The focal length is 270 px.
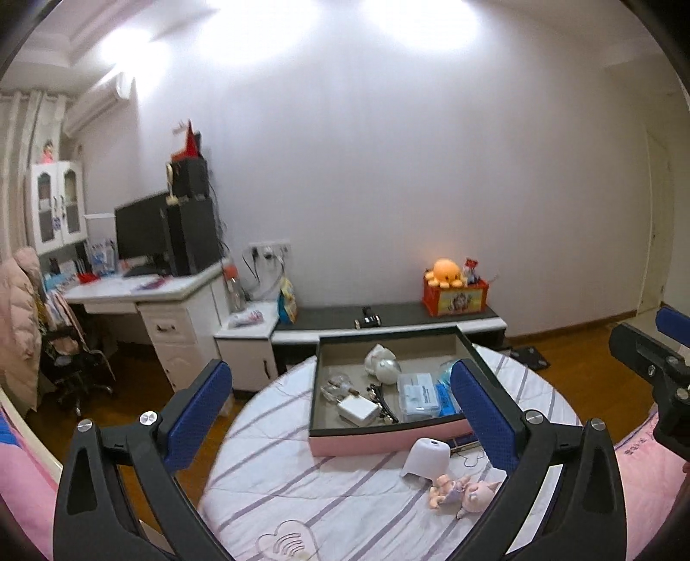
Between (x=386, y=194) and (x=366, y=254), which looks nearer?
(x=386, y=194)

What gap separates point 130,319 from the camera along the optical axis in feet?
5.657

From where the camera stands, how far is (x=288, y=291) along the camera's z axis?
137.2 centimetres

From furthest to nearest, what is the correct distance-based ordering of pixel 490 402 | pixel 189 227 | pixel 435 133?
1. pixel 435 133
2. pixel 189 227
3. pixel 490 402

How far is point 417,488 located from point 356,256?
127.2cm

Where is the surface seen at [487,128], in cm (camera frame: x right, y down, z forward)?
(86.4, -90.7, 117.4)

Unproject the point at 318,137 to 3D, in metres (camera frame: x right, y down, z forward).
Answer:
(-0.108, -0.772, 1.247)

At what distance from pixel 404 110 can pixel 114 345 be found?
9.478 ft

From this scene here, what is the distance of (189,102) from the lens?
1168 millimetres

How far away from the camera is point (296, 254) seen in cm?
145.5

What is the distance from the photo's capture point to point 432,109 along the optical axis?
3.830 ft

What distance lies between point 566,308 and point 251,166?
2.417 m

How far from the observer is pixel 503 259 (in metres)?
1.417

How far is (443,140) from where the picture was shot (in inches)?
48.05

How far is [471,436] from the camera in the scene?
0.290 meters

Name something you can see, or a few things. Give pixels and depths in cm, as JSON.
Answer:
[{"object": "box", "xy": [390, 442], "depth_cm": 29.7}]

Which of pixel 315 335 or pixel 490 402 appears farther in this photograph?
pixel 315 335

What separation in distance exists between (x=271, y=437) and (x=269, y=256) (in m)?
1.209
